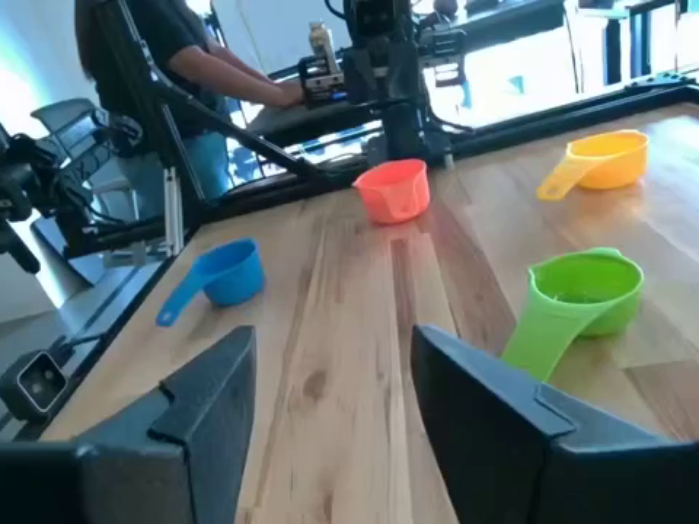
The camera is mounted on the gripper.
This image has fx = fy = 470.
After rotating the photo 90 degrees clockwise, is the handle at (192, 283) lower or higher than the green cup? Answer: Higher.
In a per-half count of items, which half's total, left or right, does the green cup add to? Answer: Right.
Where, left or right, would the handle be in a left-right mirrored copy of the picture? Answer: Right.
